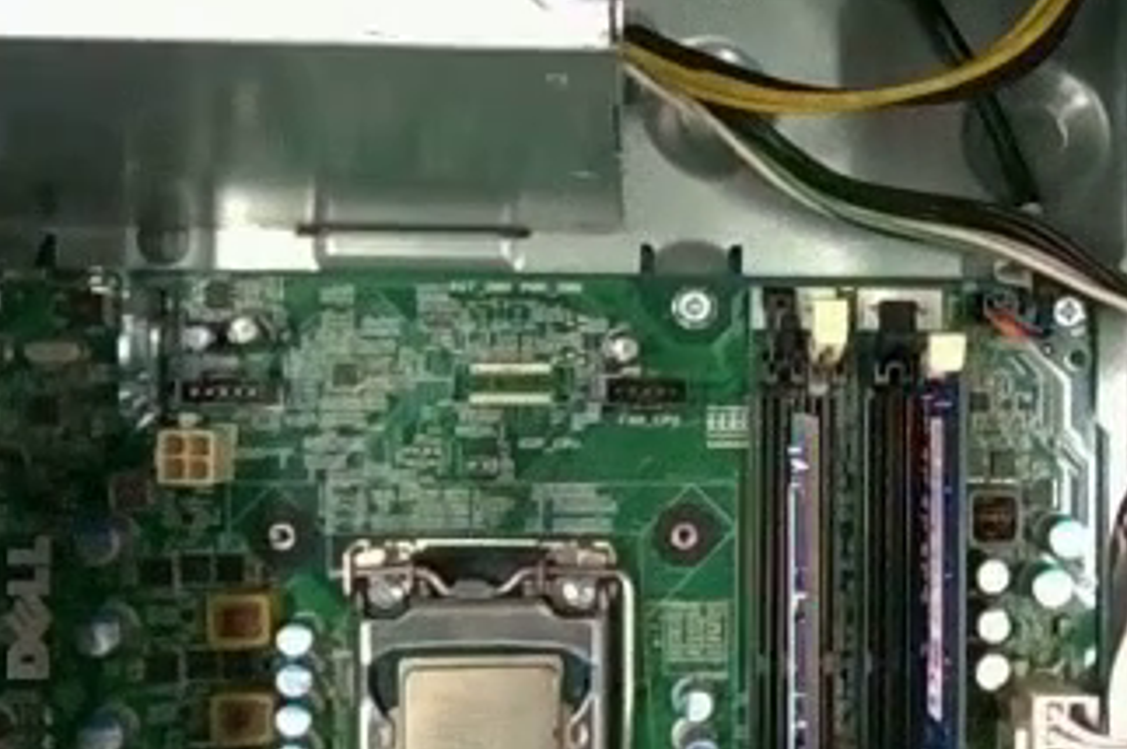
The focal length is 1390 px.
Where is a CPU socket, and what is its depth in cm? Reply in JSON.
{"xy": [498, 642], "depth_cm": 25.6}
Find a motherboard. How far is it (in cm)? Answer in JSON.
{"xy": [341, 677], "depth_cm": 25.7}
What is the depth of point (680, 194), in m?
0.274
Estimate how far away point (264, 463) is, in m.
0.258
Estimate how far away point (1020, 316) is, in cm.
26.3
